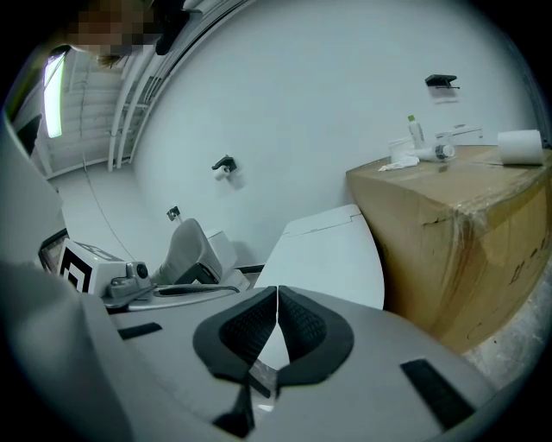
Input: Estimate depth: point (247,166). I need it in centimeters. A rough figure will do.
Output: 93 cm
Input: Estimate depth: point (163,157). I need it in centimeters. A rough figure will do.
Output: 121 cm
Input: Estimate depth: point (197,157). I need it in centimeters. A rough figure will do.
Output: 105 cm
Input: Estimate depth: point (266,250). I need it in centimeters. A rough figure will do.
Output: 119 cm
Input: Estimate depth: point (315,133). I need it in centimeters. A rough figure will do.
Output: 70 cm
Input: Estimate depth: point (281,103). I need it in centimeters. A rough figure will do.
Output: 68 cm
